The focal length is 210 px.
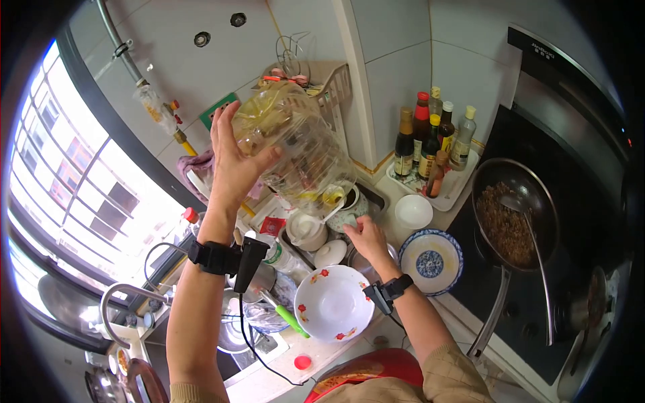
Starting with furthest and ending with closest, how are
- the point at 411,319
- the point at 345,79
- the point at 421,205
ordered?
1. the point at 421,205
2. the point at 345,79
3. the point at 411,319

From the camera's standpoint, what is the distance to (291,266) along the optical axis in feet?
1.942

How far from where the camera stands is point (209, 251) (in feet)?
0.660

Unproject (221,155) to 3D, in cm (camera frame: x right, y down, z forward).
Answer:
(-12.5, -6.5, 22.8)

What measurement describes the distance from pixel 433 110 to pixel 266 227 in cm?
72.1

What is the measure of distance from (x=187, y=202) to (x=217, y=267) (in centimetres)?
43.6

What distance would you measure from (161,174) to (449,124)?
2.977 ft

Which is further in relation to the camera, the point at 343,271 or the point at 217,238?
the point at 343,271

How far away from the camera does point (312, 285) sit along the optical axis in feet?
1.679

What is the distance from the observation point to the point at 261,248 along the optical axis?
256mm

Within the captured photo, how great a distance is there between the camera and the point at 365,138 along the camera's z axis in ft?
1.799

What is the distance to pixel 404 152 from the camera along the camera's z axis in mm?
576

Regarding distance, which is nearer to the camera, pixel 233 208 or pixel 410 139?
pixel 233 208

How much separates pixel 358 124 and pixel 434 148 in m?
0.235

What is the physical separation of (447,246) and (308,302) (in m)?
0.406

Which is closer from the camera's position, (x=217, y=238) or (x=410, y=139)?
(x=217, y=238)

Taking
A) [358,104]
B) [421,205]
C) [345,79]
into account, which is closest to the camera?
[345,79]

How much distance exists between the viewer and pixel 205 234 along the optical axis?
208mm

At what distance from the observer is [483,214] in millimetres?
421

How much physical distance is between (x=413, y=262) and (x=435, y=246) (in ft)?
0.252

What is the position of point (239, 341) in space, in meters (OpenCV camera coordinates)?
(-0.305, 0.490, 0.599)

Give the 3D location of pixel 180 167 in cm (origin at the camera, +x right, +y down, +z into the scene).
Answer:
(-31.0, -9.0, 36.9)

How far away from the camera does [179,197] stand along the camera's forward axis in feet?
1.723
